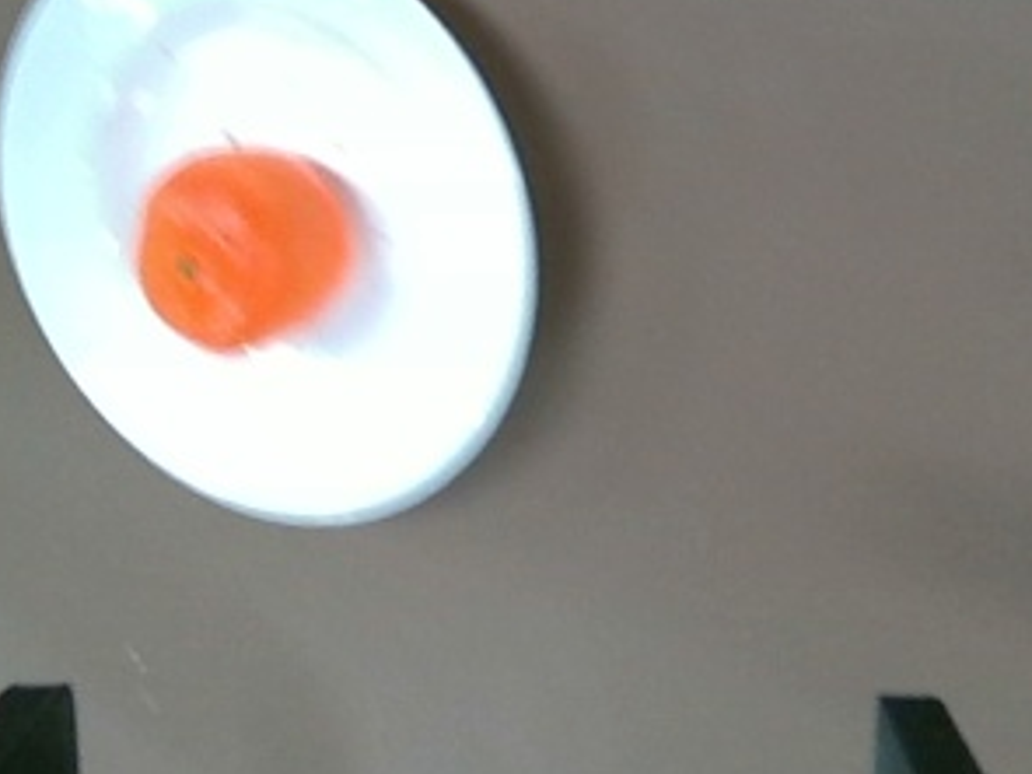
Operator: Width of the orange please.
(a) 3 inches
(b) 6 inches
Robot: (a) 3 inches
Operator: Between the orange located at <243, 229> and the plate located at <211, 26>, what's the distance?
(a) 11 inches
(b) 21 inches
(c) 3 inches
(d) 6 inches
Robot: (c) 3 inches
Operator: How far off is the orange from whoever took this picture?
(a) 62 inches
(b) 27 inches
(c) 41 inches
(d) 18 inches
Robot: (d) 18 inches
